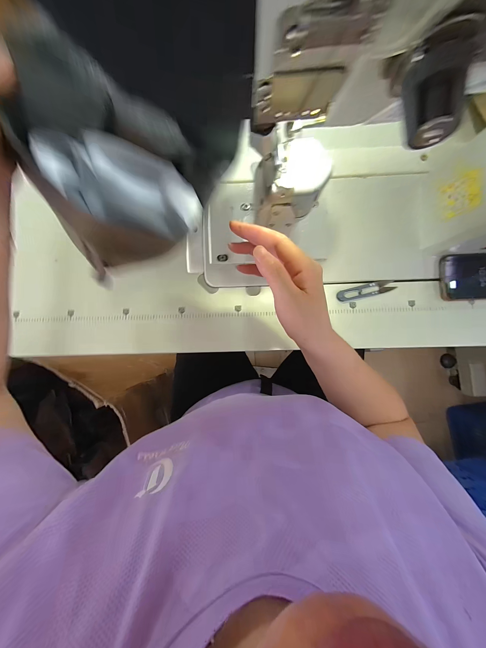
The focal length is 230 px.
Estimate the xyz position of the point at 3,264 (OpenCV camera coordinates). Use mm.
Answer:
(-230, -57, 216)

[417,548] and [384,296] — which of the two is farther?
[384,296]

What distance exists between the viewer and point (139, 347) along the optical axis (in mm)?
396

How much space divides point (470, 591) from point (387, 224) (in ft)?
1.41

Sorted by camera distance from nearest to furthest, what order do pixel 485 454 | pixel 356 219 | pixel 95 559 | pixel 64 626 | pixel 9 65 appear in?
pixel 64 626, pixel 95 559, pixel 9 65, pixel 356 219, pixel 485 454

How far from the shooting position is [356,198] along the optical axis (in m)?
0.38

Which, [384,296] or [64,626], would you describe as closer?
[64,626]

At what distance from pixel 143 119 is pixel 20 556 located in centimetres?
36.6

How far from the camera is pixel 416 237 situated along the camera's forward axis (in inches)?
15.03

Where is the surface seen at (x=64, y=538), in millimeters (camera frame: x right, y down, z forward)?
(-120, 143, 151)

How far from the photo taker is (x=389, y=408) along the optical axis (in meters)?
0.31

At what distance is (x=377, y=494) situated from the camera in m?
0.19

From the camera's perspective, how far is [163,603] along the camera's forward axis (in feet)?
0.44

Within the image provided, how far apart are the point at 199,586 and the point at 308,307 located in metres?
0.21

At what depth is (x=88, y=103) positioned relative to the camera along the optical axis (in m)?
0.22

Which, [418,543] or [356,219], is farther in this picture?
[356,219]

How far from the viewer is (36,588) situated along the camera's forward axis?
13.0 centimetres

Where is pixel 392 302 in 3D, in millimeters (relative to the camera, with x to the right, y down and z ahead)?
(259, -38, 389)

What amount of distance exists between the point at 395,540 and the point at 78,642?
7.93 inches

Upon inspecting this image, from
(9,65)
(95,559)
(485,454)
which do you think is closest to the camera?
(95,559)

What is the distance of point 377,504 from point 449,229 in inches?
15.00

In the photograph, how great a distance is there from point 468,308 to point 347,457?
1.199 ft

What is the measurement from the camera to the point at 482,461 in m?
0.80
